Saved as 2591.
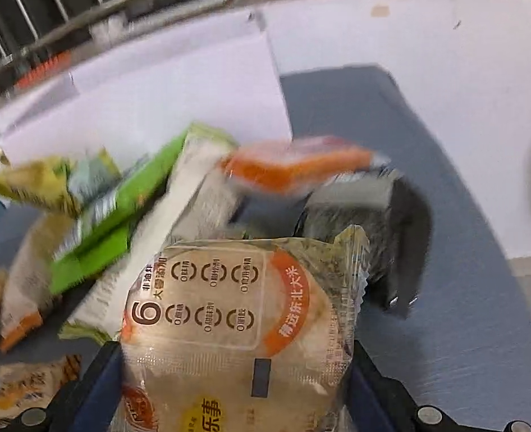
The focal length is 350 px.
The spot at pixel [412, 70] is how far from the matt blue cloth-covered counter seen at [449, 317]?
The 3D distance between the matt blue cloth-covered counter seen at [449, 317] and the spot at pixel [412, 70] comes to 452 mm.

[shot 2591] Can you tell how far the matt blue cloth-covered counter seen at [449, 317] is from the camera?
Seen from the camera, the matt blue cloth-covered counter seen at [449, 317] lies at a depth of 176 mm.

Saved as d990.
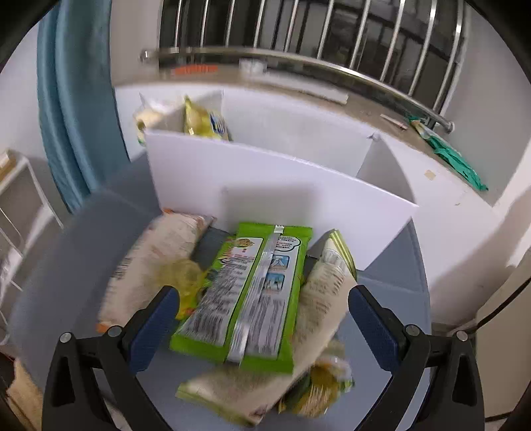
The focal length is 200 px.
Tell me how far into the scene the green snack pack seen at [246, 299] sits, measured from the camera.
Relative to the camera, the green snack pack seen at [246, 299] sits at a depth of 132 mm.

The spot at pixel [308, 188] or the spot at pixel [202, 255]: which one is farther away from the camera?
Of the pair the spot at pixel [308, 188] and the spot at pixel [202, 255], the one farther out is the spot at pixel [202, 255].

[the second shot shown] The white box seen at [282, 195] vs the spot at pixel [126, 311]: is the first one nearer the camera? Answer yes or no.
No.

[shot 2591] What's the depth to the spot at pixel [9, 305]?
The estimated depth of the spot at pixel [9, 305] from the camera is 209 mm.

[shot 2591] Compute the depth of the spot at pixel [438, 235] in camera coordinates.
From where the picture was taken, the spot at pixel [438, 235] is about 222 mm away.

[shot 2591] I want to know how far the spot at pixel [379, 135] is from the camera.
The z-distance from the camera to the spot at pixel [379, 135] is 324 mm.

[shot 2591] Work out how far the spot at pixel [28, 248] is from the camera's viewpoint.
The distance from the camera to the spot at pixel [28, 248] is 238 mm.

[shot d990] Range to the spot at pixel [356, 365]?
From where the picture was taken, the spot at pixel [356, 365] is about 161 mm away.

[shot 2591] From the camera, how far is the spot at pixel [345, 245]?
The spot at pixel [345, 245] lies at roughly 121 mm from the camera.

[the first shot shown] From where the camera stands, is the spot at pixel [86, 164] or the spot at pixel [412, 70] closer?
Of the spot at pixel [86, 164] and the spot at pixel [412, 70], the camera is closer to the spot at pixel [86, 164].

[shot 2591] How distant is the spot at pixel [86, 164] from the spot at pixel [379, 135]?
distance from the spot at pixel [379, 135] to the spot at pixel [86, 164] is roughly 264 mm

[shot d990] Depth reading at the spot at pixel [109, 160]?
The camera sees the spot at pixel [109, 160] at a depth of 500 mm.

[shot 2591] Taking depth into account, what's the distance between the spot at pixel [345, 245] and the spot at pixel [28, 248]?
The straight-line distance between the spot at pixel [345, 245] and the spot at pixel [28, 248] is 253 mm.

